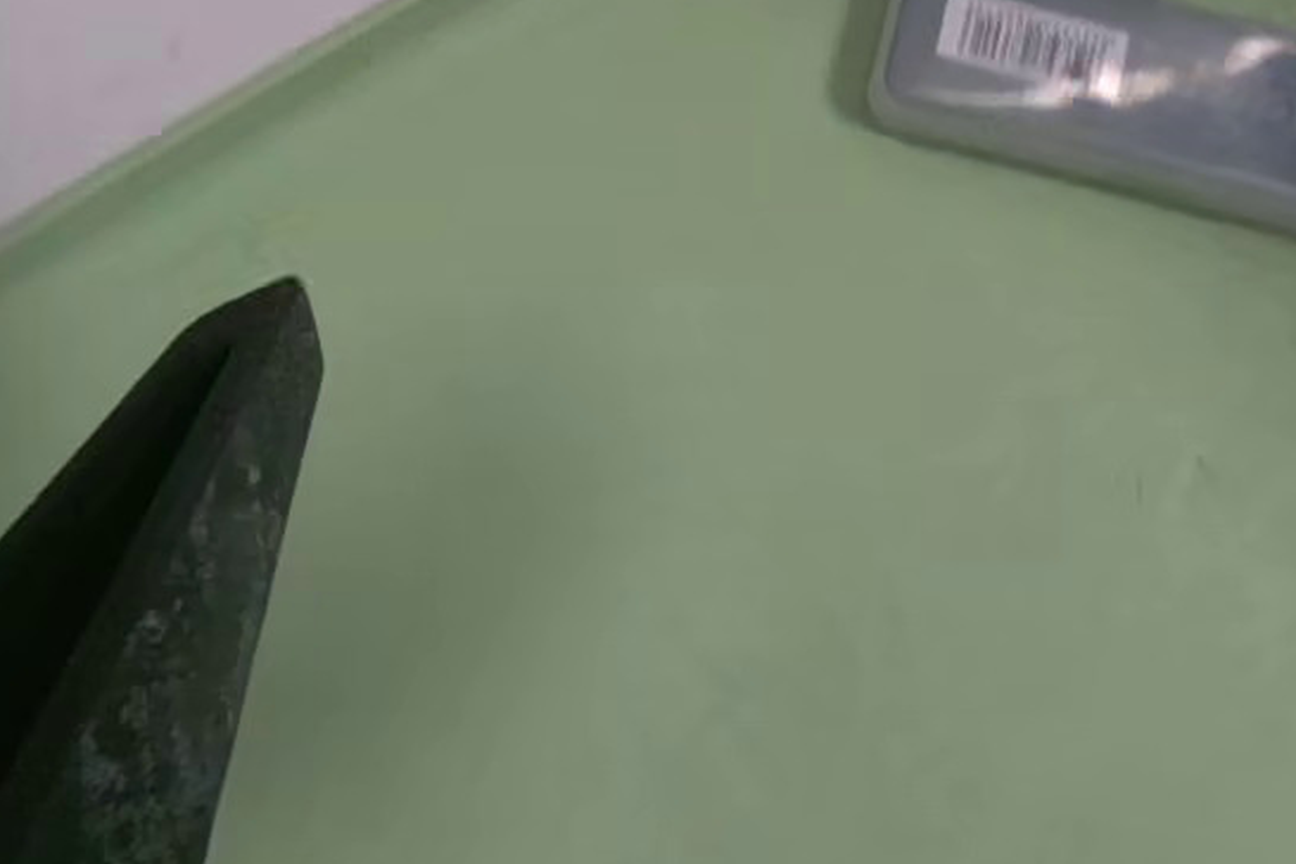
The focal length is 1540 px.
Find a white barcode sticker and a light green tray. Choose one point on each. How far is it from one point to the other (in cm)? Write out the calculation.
White barcode sticker: pixel (1007, 34), depth ~ 27.7 cm
Light green tray: pixel (922, 805), depth ~ 27.3 cm
Difference in the image plane ~ 13.9 cm
Depth difference = 27.7 - 27.3 = 0.4 cm
Straight-line distance = sqrt(difference in the image plane**2 + depth difference**2) = sqrt(13.9**2 + 0.4**2) = 13.9 cm
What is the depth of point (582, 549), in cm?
27.4
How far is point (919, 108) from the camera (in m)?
0.28
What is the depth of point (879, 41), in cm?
29.0
